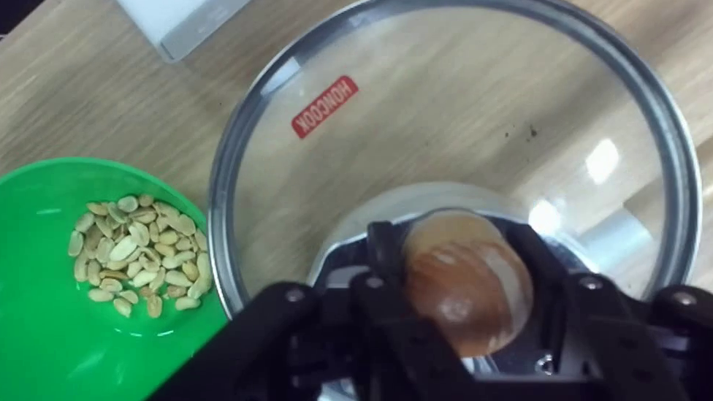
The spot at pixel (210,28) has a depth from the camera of 292 mm.
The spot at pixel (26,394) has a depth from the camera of 288 mm.
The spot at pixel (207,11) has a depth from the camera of 262 mm.
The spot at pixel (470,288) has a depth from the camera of 128 mm.
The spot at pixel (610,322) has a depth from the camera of 103 mm.
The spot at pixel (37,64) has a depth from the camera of 315 mm.
